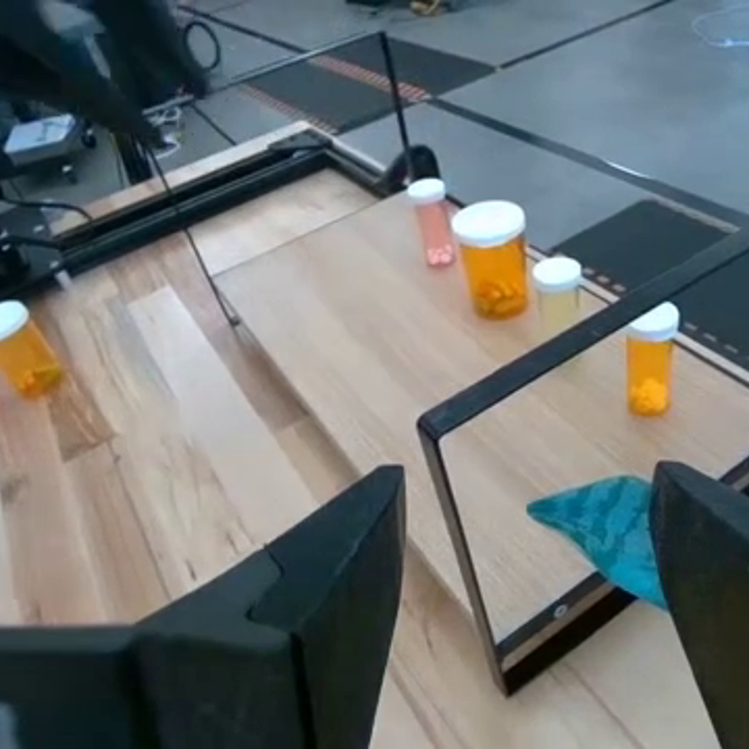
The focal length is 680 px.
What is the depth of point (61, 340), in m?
0.603
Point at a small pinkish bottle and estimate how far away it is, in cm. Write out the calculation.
Pixel: (429, 188)
Opposite edges: (424, 180), (441, 264)
Size in pixels = √((441 − 424)² + (264 − 180)²) = 86 px
Actual size ≈ 6.2 cm
Distance from the camera = focal length × actual size / size in pixels = 680 × 6.2 / 86 = 49.0 cm
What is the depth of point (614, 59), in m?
3.469
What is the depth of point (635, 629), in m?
0.326
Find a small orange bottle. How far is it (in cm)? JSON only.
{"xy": [5, 333], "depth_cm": 50.5}
